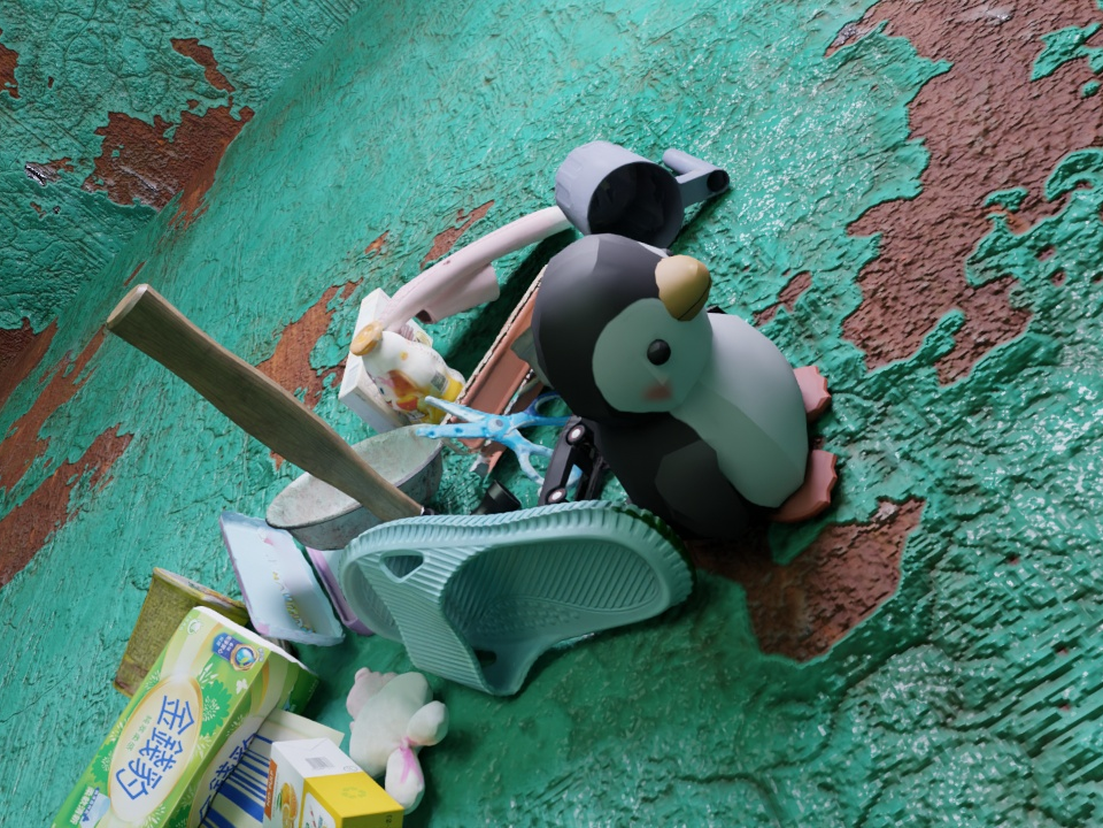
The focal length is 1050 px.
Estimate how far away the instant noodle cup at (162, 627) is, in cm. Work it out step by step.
Opposite edges: (173, 572), (128, 696)
Actual span across the line of sight ≈ 11.7 cm
Span in the image = √((173 - 128)² + (696 - 572)²) = 132 px
Depth = focal length · actual span / span in the image = 1050 · 11.7 / 132 = 93.1 cm
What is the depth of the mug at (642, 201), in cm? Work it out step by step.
Opposite edges: (561, 164), (723, 192)
Actual span across the line of sight ≈ 13.9 cm
Span in the image = √((723 - 561)² + (192 - 164)²) = 164 px
Depth = focal length · actual span / span in the image = 1050 · 13.9 / 164 = 89.0 cm
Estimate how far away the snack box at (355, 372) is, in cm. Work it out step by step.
Opposite edges: (388, 295), (361, 419)
Actual span across the line of sight ≈ 12.0 cm
Span in the image = √((388 - 361)² + (419 - 295)²) = 127 px
Depth = focal length · actual span / span in the image = 1050 · 12.0 / 127 = 99.2 cm
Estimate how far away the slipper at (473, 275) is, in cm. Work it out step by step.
Opposite edges: (383, 328), (568, 220)
Actual span across the line of sight ≈ 19.8 cm
Span in the image = √((568 - 383)² + (328 - 220)²) = 214 px
Depth = focal length · actual span / span in the image = 1050 · 19.8 / 214 = 97.1 cm
